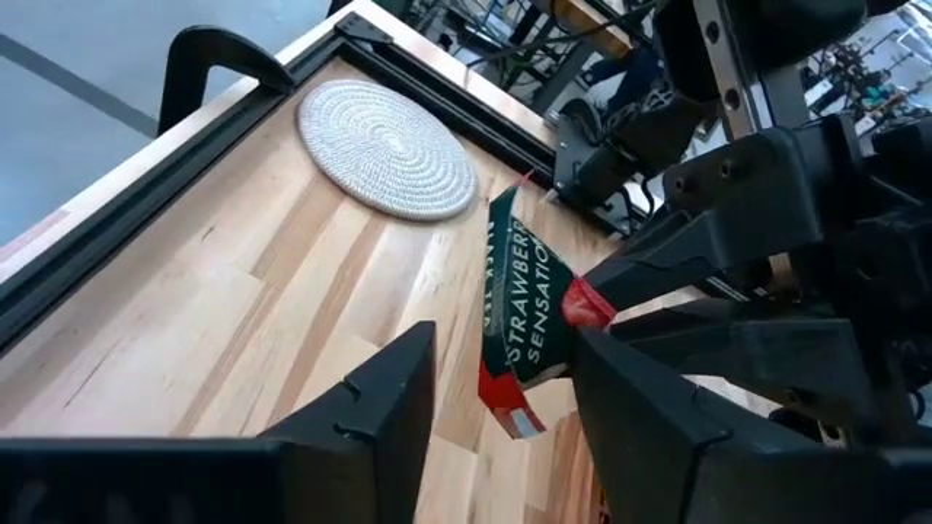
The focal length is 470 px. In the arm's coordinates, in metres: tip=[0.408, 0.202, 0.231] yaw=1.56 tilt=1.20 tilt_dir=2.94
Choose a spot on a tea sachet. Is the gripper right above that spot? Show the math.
Tea sachet: pixel (520, 309)
Spot straight below the gripper: (512, 348)
Gap right in the picture ≈ -0.005 m
Gap up in the picture ≈ 0.001 m
Picture right, in the arm's axes = (cos(yaw), sin(yaw)) = (cos(1.56), sin(1.56)) = (0.011, 1.000)
Picture up, in the arm's axes = (-sin(yaw), cos(yaw)) = (-1.000, 0.011)
Move = gap right × picture right + gap up × picture up = -0.005 × (0.011, 1.000) + 0.001 × (-1.000, 0.011) = (-0.001, -0.005) m
New position = tip + move = (0.408, 0.202) + (-0.001, -0.005) = (0.407, 0.197) m
Length of the move = √((-0.001)² + (-0.005)²) = 0.005 m
Lined up (within 0.02 m)? 0.005 < 0.02, so yes
